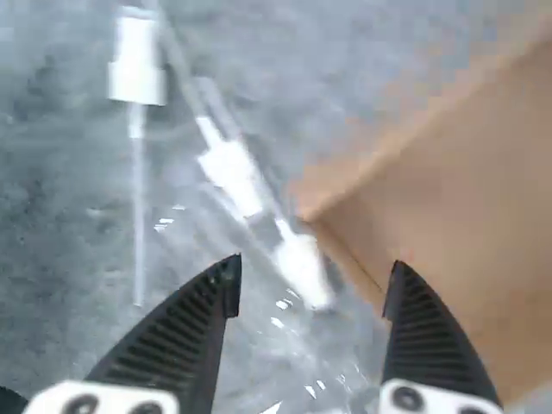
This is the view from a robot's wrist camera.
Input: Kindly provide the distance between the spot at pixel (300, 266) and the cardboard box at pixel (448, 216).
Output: 87 millimetres
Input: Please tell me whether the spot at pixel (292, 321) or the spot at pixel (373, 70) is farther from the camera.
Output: The spot at pixel (292, 321)
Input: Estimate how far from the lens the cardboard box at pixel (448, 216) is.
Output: 217 millimetres
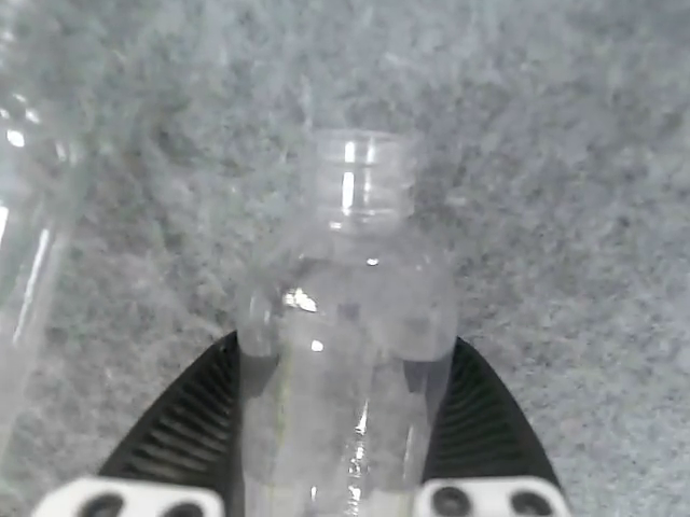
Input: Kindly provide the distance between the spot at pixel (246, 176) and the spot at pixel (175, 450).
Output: 64 millimetres
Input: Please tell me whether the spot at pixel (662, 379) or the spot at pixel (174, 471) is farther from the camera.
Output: The spot at pixel (662, 379)
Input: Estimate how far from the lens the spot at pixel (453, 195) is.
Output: 122 millimetres
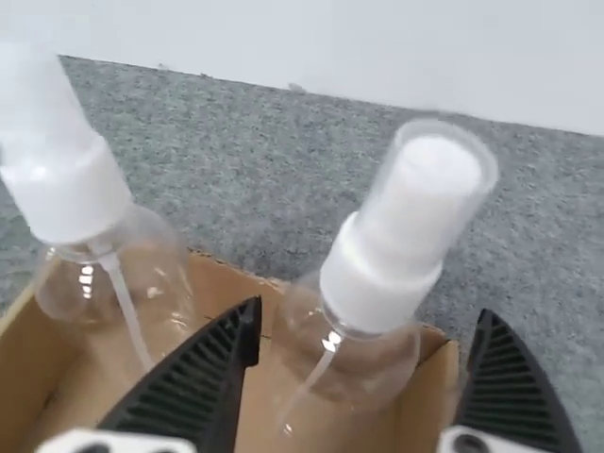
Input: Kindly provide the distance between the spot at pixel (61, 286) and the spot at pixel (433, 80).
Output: 278 millimetres
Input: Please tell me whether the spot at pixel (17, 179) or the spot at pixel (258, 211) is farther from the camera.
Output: The spot at pixel (258, 211)
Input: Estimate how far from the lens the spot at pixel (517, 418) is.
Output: 81 millimetres
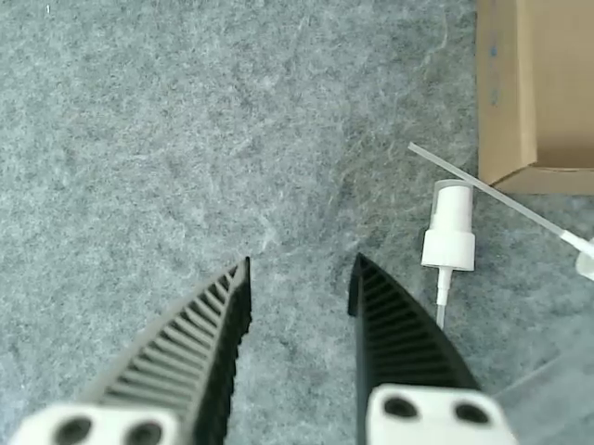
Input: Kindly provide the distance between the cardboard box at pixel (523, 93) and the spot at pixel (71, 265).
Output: 217 millimetres
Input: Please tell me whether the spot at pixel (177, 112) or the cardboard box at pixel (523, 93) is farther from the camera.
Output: The spot at pixel (177, 112)
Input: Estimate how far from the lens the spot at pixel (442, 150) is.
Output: 198 millimetres
